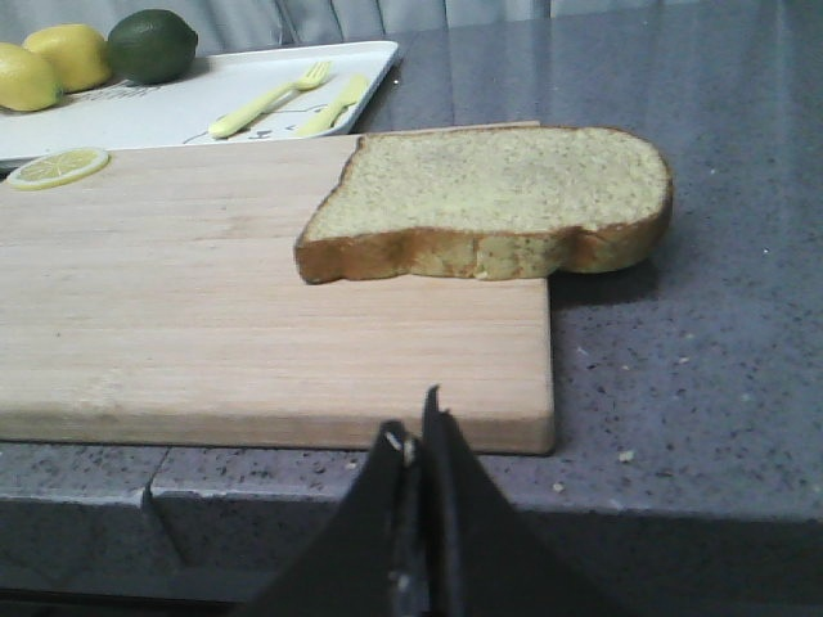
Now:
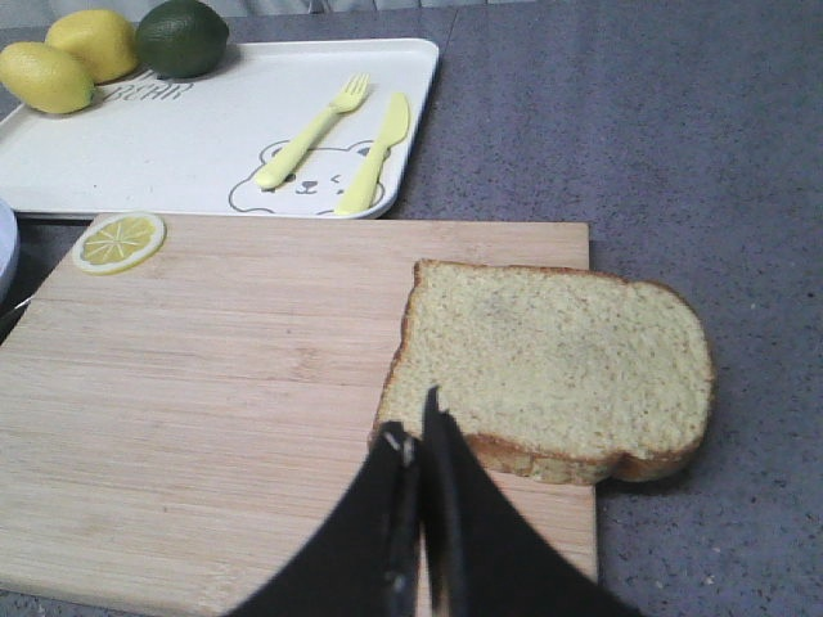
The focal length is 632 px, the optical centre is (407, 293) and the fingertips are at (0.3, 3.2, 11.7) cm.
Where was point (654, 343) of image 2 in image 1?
[605, 161]
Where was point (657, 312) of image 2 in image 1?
[608, 144]
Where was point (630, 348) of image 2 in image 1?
[580, 166]
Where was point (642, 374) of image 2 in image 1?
[593, 179]
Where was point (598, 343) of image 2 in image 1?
[547, 165]
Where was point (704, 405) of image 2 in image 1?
[660, 194]
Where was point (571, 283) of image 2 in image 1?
[519, 134]
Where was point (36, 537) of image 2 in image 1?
out of view
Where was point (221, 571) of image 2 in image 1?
[112, 373]
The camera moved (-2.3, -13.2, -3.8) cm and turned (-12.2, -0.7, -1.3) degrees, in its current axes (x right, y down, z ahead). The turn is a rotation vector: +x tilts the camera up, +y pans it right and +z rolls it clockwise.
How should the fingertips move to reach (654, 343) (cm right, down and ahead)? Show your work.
Match in image 1: (605, 161)
Lens distortion: small
With the camera's turn undone = (605, 161) rotated by (12.2, 0.7, 1.3) degrees = (633, 16)
Shift in y = 16 - 343 = -327 px
Pixels from centre = 16 - 293 = -277 px
Depth = (focal length · move down - pixels from centre · move ahead) / shift = (632 · (-13.2) - (-277) · (-3.8)) / (-327) = (-8342.4 - 1052.6) / (-327) = -9395 / (-327) = 28.7 cm
Right of the camera = (x - centre x) · depth / focal length = (654 - 407) · 28.7 / 632 = 11.2 cm
Down from the camera = (y - centre y) · depth / focal length = (343 - 293) · 28.7 / 632 = 2.3 cm
Offset = (right, down, depth) - fingertips = (11.2, 2.3, 28.7) - (0.3, 3.2, 11.7) = (10.9, -0.9, 17.0) cm
Between the fingers? no
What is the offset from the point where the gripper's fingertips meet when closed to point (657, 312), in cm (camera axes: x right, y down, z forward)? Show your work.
Match in image 1: (608, 144)
Lens distortion: small
With the camera's turn undone = (608, 144) rotated by (12.2, 0.7, 1.3) degrees = (638, -4)
Shift in y = -4 - 312 = -316 px
Pixels from centre = -4 - 293 = -297 px
Depth = (focal length · move down - pixels from centre · move ahead) / shift = (632 · (-13.2) - (-297) · (-3.8)) / (-316) = (-8342.4 - 1128.6) / (-316) = -9471 / (-316) = 30.0 cm
Right of the camera = (x - centre x) · depth / focal length = (657 - 407) · 30.0 / 632 = 11.9 cm
Down from the camera = (y - centre y) · depth / focal length = (312 - 293) · 30.0 / 632 = 0.9 cm
Offset = (right, down, depth) - fingertips = (11.9, 0.9, 30.0) - (0.3, 3.2, 11.7) = (11.6, -2.3, 18.3) cm
Between the fingers? no
